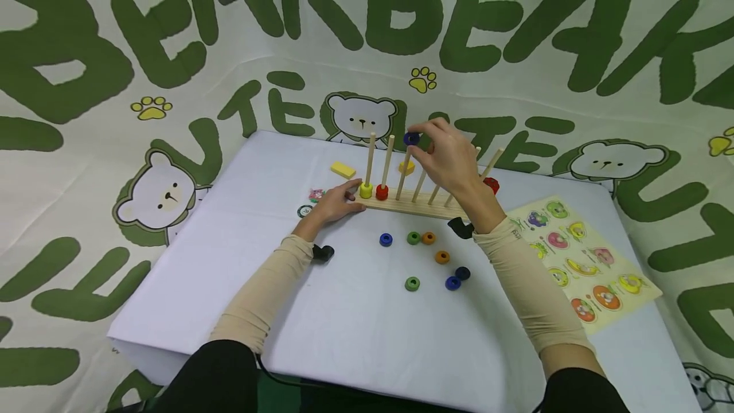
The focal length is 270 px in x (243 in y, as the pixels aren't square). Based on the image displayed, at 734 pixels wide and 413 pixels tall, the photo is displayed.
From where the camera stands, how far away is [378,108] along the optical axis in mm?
644

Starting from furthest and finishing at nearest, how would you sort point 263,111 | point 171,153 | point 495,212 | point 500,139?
point 263,111 > point 500,139 > point 171,153 > point 495,212

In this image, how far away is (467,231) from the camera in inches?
16.69

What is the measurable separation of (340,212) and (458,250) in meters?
0.27

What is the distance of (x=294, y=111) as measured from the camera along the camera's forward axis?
69.5 cm

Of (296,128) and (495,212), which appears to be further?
(296,128)

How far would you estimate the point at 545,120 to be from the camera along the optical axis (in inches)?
23.35

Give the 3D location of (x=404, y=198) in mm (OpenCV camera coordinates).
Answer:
(74, -20, 632)

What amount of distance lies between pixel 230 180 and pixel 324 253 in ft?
1.11

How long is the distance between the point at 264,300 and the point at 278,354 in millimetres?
129

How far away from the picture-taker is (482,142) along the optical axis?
65.1cm

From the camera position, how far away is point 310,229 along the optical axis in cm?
49.3

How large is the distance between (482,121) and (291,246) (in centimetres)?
51.3

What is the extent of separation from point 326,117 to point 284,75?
5.44 inches

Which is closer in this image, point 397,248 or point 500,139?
point 397,248

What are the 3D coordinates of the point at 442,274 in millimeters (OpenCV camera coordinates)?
(141, 156, 547)

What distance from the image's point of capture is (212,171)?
0.66 meters

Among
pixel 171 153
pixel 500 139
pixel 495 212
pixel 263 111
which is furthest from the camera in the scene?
pixel 263 111

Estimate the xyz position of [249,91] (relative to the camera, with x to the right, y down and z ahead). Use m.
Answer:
(-0.292, -0.302, 0.628)

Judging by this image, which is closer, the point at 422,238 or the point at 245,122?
the point at 422,238

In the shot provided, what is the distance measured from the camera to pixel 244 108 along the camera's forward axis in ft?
2.13

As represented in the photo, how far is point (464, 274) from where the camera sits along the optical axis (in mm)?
527

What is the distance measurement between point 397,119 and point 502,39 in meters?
0.27
